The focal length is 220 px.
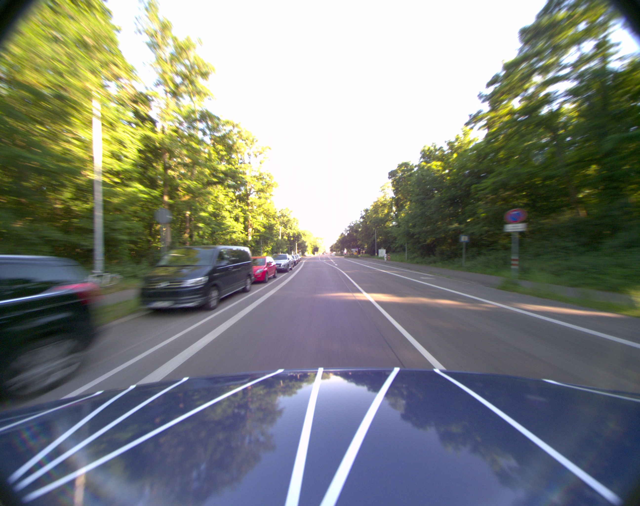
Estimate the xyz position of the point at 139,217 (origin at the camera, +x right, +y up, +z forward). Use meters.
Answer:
(-11.23, 2.35, 13.87)

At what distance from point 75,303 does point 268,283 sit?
10259 mm

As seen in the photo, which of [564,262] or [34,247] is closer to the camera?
[34,247]

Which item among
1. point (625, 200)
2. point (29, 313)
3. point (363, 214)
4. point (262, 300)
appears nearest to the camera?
point (29, 313)

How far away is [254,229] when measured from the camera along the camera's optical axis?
38230 mm

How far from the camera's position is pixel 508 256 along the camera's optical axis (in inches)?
615

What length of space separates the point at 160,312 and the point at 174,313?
1.12 feet

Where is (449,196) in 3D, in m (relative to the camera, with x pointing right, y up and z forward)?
(11.47, 5.34, 20.20)

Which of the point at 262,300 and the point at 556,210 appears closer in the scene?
the point at 262,300

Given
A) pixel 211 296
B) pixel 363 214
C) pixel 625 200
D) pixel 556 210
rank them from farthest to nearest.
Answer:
pixel 363 214, pixel 556 210, pixel 625 200, pixel 211 296

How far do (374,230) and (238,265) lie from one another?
63835 millimetres

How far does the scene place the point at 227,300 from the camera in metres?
8.49

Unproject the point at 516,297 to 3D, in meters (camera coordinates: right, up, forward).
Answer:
(7.83, -1.67, 8.99)

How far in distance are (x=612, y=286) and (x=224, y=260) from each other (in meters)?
14.8

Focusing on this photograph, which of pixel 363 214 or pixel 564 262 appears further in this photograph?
pixel 363 214

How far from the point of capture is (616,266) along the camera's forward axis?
9966mm

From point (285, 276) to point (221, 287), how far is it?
971 centimetres

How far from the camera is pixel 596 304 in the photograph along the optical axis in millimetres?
6835

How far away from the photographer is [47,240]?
855 centimetres

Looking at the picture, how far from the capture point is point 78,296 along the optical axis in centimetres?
320

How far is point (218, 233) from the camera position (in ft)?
78.9

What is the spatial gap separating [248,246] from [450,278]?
27778 millimetres

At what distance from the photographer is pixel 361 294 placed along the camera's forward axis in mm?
9059
